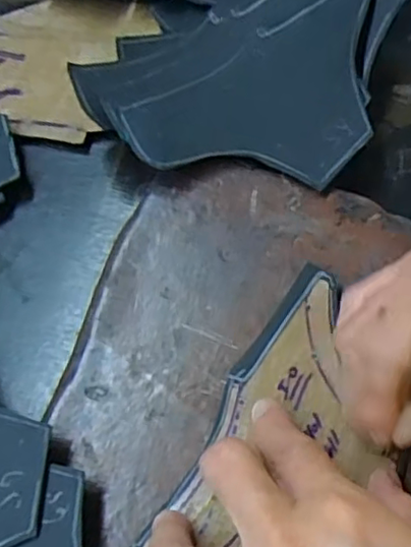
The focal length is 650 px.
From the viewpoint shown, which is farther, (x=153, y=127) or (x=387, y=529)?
(x=153, y=127)

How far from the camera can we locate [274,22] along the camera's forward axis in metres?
0.348

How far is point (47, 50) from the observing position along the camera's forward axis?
39.2 cm

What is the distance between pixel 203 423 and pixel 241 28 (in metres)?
0.201

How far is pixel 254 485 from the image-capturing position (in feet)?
0.641

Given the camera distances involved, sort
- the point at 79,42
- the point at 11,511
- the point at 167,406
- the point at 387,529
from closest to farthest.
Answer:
the point at 387,529 < the point at 11,511 < the point at 167,406 < the point at 79,42

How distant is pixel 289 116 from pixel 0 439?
0.201 metres

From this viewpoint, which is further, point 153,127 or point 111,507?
point 153,127

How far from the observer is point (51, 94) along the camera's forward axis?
1.241ft

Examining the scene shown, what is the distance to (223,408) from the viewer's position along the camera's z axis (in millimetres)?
273

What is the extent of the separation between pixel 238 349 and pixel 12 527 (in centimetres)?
11.7

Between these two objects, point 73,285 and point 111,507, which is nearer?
point 111,507

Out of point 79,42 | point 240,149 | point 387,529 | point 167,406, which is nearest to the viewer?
point 387,529

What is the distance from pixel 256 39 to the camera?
1.135 ft

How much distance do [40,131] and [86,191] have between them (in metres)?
0.043

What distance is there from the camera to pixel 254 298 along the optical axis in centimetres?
29.7

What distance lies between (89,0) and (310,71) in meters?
0.142

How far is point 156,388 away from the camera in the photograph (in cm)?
28.1

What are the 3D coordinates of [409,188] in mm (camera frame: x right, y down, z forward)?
(107, -43, 340)

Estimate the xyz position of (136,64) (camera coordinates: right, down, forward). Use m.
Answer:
(-0.032, -0.101, 0.351)

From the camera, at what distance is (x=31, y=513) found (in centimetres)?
24.5

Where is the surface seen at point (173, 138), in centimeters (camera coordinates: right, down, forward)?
(-1.4, -6.1, 32.5)
